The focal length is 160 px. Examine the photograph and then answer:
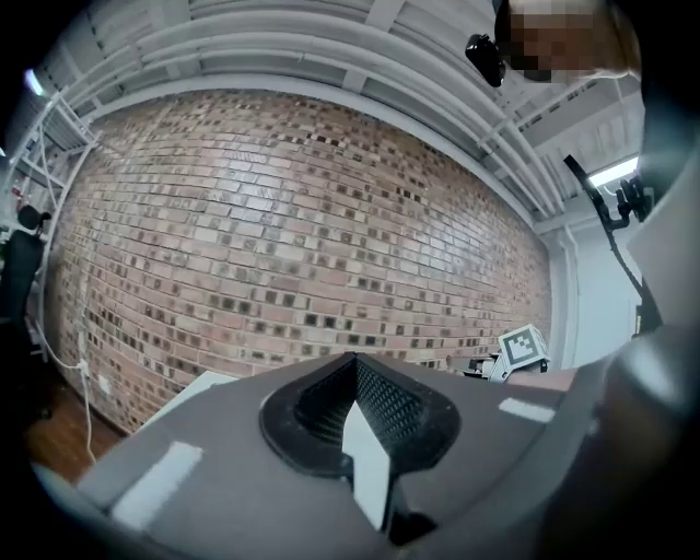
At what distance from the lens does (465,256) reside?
927 mm

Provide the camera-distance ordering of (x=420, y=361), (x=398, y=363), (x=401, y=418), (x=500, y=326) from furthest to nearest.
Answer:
(x=500, y=326)
(x=420, y=361)
(x=398, y=363)
(x=401, y=418)

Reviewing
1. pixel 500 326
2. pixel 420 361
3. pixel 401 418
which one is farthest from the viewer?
pixel 500 326

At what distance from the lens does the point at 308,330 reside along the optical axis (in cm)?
61.8

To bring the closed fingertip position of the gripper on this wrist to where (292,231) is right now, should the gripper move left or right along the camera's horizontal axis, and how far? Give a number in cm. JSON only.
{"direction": "left", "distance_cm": 24.6}

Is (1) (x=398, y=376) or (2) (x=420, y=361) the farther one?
(2) (x=420, y=361)

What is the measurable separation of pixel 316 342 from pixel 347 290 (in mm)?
246

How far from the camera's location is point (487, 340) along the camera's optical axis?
36.43 inches

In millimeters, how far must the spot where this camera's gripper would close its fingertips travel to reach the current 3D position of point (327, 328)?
561

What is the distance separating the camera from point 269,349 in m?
0.57

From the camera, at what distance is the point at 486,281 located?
97.5 cm

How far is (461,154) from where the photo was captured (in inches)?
43.97

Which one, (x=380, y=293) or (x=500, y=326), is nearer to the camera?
(x=380, y=293)

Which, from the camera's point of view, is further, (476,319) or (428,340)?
(476,319)

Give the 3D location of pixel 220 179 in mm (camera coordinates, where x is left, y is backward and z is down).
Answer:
(586, -563, -438)

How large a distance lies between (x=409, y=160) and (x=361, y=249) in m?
0.73

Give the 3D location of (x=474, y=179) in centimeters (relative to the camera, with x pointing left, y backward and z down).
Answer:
(-107.5, -111.9, -85.1)

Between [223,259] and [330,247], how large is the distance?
43.6 cm

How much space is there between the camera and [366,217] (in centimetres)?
74.8

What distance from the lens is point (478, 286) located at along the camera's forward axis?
3.087 ft

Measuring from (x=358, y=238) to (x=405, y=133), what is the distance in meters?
0.95

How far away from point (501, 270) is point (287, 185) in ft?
5.26

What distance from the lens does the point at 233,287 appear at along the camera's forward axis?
21.73 inches

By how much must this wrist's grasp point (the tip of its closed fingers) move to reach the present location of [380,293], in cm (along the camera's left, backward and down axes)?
(-12.1, -61.3, 2.0)

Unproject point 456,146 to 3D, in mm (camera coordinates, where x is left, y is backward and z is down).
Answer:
(-979, -1131, -1218)

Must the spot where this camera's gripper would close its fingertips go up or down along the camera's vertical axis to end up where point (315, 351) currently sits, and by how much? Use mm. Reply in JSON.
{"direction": "down", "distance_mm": 243}

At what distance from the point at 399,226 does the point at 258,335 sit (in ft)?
2.62
